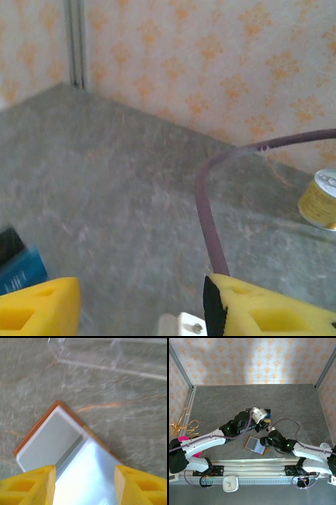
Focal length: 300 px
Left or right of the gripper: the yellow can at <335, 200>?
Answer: right
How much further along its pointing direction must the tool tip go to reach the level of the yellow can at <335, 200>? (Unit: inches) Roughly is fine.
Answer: 12
